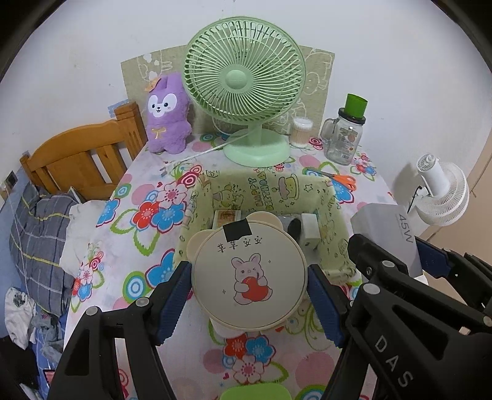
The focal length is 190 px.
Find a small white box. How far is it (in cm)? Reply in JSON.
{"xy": [310, 239], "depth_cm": 26.6}
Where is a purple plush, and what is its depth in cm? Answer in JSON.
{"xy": [168, 128], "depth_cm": 41.4}
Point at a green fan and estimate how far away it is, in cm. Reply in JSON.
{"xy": [245, 71], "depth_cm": 22.7}
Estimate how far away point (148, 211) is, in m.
0.344
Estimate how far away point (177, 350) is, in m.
0.196
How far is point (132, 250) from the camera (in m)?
0.289
